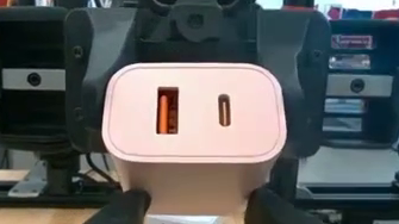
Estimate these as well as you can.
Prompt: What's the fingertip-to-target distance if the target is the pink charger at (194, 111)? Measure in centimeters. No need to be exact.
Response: 3 cm.

